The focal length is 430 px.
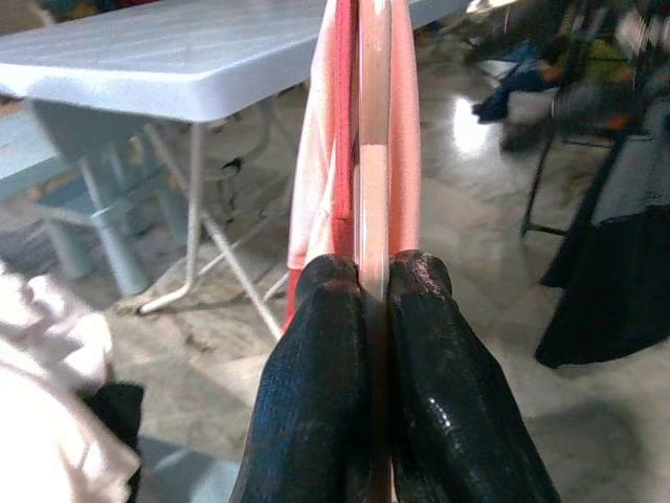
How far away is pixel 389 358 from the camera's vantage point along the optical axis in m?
0.074

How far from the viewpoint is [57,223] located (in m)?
1.242

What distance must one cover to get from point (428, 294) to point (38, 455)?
20.1 centimetres

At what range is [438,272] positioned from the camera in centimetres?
8.3

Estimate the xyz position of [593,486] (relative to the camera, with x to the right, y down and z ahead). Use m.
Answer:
(0.483, 0.446, 0.796)

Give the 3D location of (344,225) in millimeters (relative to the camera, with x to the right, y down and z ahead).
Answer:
(2, -6, 105)

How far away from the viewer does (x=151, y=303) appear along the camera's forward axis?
1.173 m

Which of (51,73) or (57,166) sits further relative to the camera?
(57,166)

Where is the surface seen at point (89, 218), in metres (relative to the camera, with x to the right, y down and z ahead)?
(-0.667, -0.088, 1.129)

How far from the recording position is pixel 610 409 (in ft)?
2.901

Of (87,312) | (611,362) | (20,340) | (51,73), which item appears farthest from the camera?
(611,362)

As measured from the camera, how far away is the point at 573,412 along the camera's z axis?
885mm

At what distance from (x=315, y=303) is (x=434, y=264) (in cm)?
2.9

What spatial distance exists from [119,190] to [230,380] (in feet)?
2.002

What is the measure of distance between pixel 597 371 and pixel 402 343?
109.3 centimetres

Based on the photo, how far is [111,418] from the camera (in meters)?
0.269

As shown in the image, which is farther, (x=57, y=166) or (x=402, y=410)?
(x=57, y=166)

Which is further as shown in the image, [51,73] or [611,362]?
[611,362]

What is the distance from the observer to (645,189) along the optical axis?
702 mm

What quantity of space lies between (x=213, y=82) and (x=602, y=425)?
959 mm

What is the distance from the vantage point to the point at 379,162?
0.286 feet

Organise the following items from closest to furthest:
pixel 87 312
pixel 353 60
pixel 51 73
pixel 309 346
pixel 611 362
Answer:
pixel 309 346 < pixel 353 60 < pixel 87 312 < pixel 51 73 < pixel 611 362

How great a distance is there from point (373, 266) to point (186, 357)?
43.29 inches
